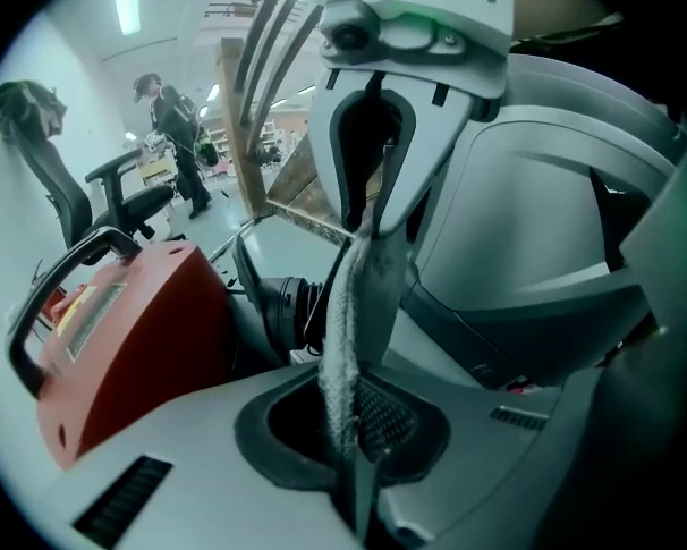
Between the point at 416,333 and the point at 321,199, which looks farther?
the point at 321,199

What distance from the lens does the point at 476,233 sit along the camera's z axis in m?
0.29

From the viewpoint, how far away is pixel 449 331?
1.395 feet

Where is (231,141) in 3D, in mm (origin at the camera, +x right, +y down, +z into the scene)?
(-744, -918, 854)

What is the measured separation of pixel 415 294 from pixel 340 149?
48.1 cm

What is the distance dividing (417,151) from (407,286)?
0.50 meters

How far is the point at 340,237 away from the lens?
33.07 inches

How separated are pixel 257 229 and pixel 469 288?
1.18 meters

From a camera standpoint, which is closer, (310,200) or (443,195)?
(443,195)

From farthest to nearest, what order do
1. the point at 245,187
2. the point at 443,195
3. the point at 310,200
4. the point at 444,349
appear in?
the point at 245,187, the point at 310,200, the point at 444,349, the point at 443,195

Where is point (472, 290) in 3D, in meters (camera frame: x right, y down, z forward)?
(0.295, 0.035, 0.342)

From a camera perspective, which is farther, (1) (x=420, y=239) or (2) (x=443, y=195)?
(1) (x=420, y=239)

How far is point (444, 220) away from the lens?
1.153 ft

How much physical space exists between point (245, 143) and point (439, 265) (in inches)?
52.38

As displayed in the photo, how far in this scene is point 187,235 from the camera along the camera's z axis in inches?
42.65

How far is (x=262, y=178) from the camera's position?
3.652 feet

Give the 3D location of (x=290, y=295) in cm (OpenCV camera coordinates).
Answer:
(-3.6, 1.4, 11.2)

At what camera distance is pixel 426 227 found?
1.429 feet

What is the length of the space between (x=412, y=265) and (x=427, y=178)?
480mm

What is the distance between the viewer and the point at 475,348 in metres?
0.37

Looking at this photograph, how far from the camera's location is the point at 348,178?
10.5 cm

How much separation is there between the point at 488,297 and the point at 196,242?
1550mm

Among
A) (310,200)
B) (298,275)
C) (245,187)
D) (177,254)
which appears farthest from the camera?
(245,187)
